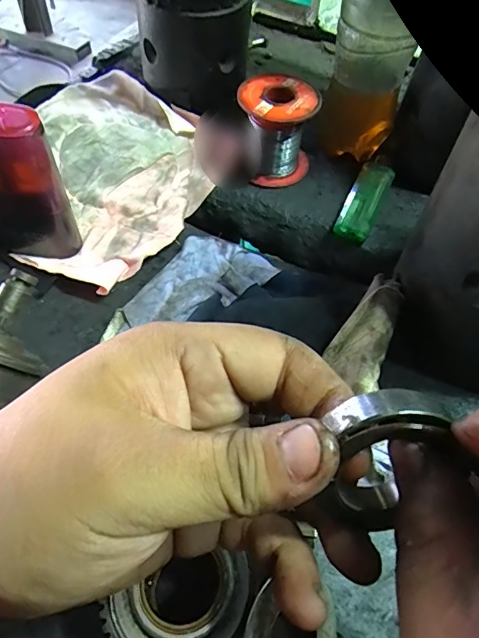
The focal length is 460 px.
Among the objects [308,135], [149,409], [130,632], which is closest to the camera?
[149,409]

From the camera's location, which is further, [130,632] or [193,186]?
[193,186]

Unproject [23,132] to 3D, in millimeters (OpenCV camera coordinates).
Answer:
(-97, -84, 207)

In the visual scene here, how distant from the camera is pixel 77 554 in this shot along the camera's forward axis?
0.093 meters

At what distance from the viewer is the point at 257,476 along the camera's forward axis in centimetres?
10.5

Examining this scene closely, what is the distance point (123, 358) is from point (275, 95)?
241 mm

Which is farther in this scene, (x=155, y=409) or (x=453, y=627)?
(x=155, y=409)

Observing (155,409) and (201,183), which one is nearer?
(155,409)

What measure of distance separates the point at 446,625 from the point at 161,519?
0.060 meters

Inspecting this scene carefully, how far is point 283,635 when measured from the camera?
0.612 feet

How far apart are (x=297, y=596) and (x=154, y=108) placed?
337mm

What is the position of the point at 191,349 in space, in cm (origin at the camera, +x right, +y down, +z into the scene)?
(-1.3, 0.8, 12.4)

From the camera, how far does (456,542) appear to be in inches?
3.74

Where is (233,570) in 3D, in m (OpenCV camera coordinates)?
(-0.002, 0.094, 0.172)

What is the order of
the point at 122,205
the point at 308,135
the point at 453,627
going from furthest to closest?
the point at 308,135
the point at 122,205
the point at 453,627

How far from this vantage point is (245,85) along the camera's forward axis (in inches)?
11.78

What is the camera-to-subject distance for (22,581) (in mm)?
94

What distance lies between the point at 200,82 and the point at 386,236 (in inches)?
6.61

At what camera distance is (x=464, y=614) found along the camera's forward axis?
8.8 centimetres

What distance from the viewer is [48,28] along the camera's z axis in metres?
2.351

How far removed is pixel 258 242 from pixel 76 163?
134 mm

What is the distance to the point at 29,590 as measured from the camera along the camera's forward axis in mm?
95

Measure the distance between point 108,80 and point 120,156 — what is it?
0.350 ft
